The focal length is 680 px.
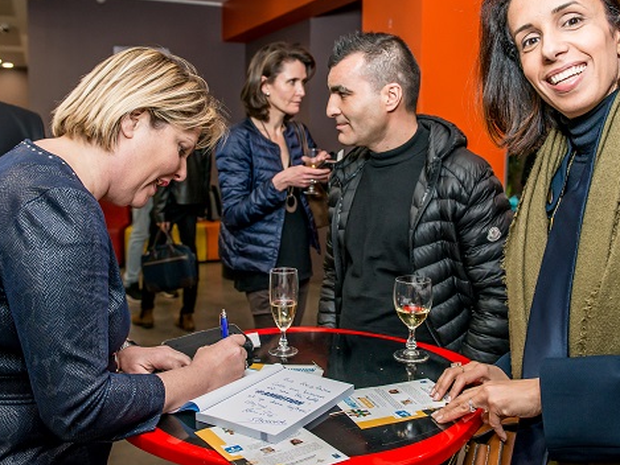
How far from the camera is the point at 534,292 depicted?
4.12 ft

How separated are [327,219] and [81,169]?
1.85 m

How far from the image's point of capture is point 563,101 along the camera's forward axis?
1173 mm

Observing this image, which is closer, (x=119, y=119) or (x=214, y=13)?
(x=119, y=119)

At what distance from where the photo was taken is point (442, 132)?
2081mm

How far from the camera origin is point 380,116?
213 cm

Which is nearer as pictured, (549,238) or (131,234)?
(549,238)

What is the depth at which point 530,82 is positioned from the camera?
1.30m

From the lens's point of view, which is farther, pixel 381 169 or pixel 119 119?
pixel 381 169

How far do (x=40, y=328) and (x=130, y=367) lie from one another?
1.51 ft

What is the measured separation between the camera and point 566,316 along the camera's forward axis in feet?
3.77

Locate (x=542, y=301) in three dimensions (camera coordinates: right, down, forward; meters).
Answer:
(0.42, 0.13, 1.22)

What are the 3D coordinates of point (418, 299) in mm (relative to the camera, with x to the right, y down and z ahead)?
(268, 164, 1666)

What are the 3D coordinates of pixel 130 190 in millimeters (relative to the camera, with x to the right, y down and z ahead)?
(-351, -83, 1354)

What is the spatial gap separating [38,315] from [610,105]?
102 centimetres

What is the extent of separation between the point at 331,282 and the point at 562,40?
133 centimetres

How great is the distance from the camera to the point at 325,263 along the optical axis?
239 centimetres

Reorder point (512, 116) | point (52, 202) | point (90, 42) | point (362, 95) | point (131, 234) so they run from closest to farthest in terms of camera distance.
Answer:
point (52, 202), point (512, 116), point (362, 95), point (131, 234), point (90, 42)

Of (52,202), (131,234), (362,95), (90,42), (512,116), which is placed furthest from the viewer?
(90,42)

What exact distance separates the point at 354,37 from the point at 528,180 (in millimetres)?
1073

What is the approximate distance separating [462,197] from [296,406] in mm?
905

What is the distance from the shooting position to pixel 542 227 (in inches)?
50.8

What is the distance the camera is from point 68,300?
112cm
